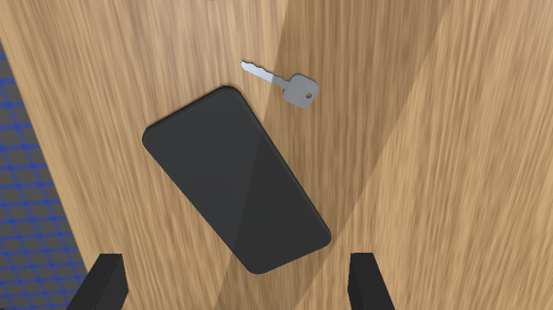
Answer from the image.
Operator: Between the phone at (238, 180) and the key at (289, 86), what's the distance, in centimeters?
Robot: 7.7 centimeters
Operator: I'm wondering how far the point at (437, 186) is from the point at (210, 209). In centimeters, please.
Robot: 17.2 centimeters
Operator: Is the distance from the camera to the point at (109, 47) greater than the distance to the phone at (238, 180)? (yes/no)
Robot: no
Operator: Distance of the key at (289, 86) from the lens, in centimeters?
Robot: 29.0 centimeters
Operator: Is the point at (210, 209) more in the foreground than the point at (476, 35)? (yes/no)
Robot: no
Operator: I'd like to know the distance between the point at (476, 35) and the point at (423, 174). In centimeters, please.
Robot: 10.5 centimeters
